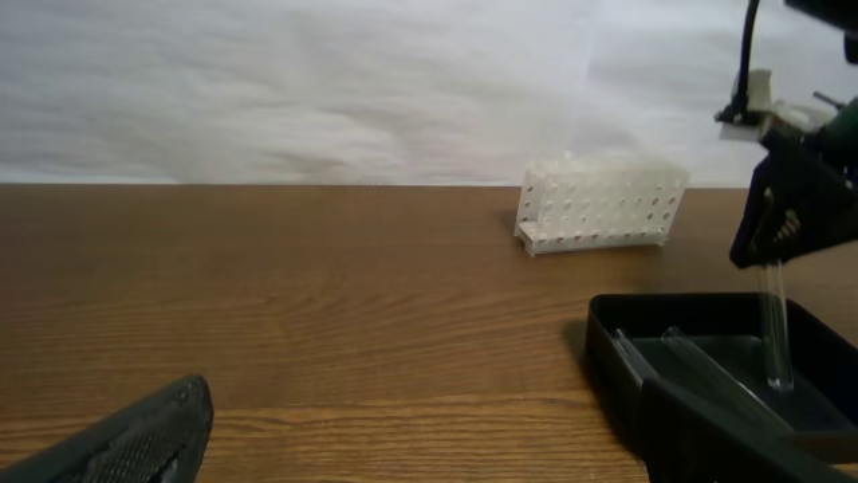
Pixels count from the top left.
> Side of the black tray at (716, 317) with respect to the end effector: left or right? Format: JSON
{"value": "right"}
> distance gripper fingertips→the test tube at (772, 301)? Answer in cm. Format: JSON
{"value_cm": 36.9}
> How far in front of the end effector tip, along its axis, is the black tray? Answer in cm. Format: JSON
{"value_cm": 23.3}
